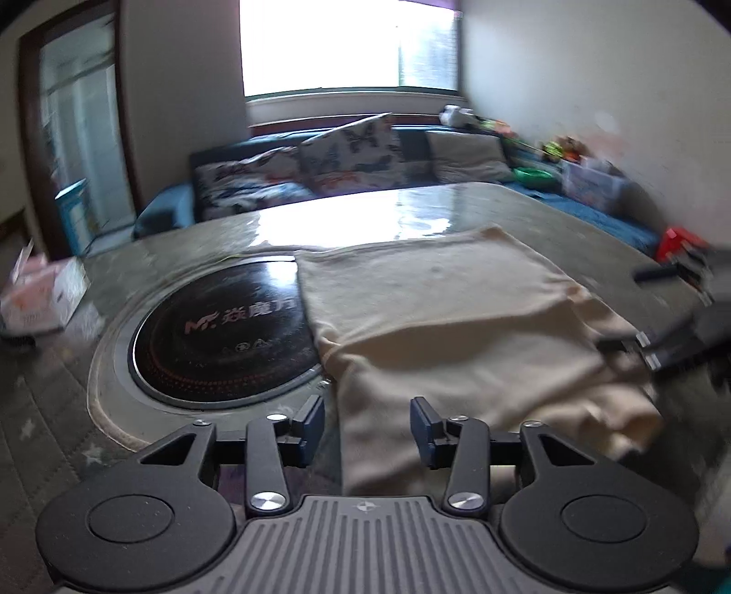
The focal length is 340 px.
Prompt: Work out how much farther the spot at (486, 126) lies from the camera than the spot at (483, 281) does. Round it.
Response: 189 cm.

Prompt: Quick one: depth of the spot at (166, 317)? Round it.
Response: 31 cm.

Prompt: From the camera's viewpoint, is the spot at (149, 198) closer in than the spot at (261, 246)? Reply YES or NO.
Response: NO.

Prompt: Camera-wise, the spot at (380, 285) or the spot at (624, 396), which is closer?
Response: The spot at (624, 396).

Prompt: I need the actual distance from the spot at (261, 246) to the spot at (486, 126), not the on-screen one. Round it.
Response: 253 cm.

